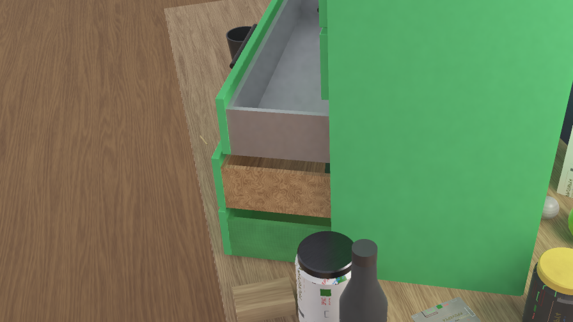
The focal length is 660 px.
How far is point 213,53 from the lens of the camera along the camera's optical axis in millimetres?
1692

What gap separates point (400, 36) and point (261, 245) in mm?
433

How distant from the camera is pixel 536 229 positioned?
91.4 cm

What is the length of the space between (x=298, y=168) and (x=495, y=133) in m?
0.358

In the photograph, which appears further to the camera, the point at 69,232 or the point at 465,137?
the point at 69,232

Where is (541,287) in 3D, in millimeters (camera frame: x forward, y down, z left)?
(874, 167, -337)

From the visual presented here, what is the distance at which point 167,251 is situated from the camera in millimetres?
2371

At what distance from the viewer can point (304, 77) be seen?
1129 mm

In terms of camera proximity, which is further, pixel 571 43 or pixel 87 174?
pixel 87 174

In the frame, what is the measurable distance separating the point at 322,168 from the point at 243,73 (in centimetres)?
21.3

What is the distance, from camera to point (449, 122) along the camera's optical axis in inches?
33.17

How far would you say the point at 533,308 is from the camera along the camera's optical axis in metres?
0.904

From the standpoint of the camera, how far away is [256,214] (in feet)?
3.819

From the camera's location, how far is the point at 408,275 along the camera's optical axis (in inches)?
40.08

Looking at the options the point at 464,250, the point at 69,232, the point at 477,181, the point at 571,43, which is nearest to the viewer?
the point at 571,43

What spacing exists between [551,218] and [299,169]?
0.432 metres

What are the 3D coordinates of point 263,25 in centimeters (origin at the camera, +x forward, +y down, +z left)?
(108.9, -22.3, 3.8)
